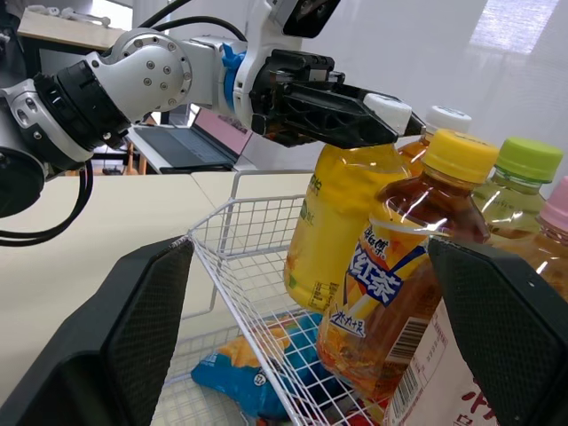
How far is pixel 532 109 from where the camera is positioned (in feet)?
2.177

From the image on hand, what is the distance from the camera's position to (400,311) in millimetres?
196

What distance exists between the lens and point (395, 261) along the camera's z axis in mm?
187

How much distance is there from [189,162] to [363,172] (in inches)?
33.52

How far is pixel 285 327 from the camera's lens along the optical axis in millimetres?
343

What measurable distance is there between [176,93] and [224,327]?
27.2 centimetres

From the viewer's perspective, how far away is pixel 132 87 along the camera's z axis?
0.261m

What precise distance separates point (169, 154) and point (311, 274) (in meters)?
0.855

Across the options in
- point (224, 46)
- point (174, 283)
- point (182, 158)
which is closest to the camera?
point (174, 283)

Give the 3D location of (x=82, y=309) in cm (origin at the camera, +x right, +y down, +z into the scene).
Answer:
(-3.8, 1.7, 6.4)

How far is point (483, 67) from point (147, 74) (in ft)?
2.379

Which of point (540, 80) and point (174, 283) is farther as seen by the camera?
point (540, 80)

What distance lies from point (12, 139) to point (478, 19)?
84.8cm

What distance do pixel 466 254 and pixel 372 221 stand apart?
4.54 inches

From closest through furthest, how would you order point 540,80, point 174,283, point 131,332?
point 131,332 < point 174,283 < point 540,80

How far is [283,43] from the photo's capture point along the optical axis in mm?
250

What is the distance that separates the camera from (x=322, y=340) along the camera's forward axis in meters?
0.251

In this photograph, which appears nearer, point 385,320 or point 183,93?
point 385,320

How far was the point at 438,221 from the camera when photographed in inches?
6.91

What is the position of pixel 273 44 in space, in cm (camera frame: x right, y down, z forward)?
(-0.9, -12.2, 24.5)

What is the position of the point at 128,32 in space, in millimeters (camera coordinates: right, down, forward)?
(-123, -144, 266)

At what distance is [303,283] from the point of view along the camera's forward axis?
0.293 m
